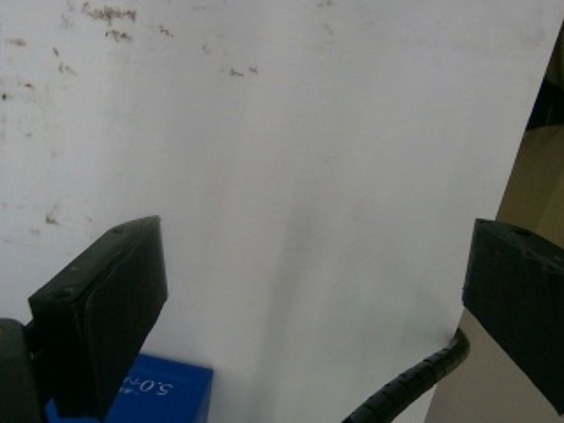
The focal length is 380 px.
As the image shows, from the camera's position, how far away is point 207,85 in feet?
0.704

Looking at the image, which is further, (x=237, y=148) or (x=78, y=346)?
(x=237, y=148)

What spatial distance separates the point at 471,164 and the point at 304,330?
13.9 cm

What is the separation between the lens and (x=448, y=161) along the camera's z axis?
21.6 cm

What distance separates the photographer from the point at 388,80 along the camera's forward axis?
8.24 inches

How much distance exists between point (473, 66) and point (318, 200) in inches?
4.32

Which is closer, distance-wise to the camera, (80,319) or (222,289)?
(80,319)

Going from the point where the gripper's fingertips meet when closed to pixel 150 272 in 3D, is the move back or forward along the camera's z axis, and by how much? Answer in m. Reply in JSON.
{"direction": "back", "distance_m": 0.022}

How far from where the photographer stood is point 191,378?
23.6cm

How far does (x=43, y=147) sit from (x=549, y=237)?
0.374 m

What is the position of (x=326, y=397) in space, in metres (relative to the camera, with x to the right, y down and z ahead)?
(0.029, 0.121, 0.247)

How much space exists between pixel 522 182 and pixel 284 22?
0.254 m

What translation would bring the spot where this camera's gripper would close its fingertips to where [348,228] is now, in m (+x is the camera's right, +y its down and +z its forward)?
(0.031, 0.002, 0.112)

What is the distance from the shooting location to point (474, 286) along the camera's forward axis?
0.094 m

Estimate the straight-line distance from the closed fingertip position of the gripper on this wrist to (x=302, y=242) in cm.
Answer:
11.5

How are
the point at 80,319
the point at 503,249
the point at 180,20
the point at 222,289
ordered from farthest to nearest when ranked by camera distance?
the point at 222,289 → the point at 180,20 → the point at 503,249 → the point at 80,319

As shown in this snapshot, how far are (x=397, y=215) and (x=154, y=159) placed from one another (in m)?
0.146

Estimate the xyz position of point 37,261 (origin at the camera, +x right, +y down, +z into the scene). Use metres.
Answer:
(-0.155, 0.032, 0.239)

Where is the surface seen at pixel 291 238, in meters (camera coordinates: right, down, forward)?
(0.006, 0.016, 0.228)

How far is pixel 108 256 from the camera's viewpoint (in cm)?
7.7

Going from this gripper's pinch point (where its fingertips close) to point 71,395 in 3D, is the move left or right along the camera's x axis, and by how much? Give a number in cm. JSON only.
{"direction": "left", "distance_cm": 4.6}

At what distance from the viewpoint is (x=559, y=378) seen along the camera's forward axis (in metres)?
0.070

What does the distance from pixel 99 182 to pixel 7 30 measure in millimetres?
98

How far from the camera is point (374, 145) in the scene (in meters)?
0.216

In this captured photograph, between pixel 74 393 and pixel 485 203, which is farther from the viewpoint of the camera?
pixel 485 203

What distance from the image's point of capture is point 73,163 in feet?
0.743

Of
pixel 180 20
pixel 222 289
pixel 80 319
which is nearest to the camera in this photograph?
pixel 80 319
